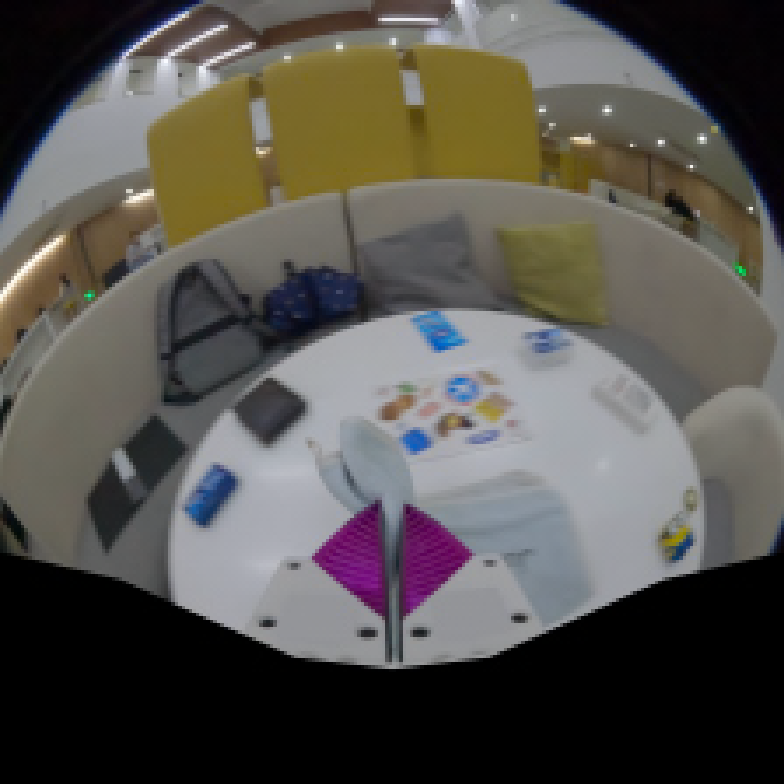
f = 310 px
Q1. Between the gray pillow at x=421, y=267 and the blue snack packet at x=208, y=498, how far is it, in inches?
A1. 37.5 inches

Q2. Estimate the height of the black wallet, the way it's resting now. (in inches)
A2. 1.1 inches

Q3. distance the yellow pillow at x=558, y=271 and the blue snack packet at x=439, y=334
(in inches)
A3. 27.6 inches

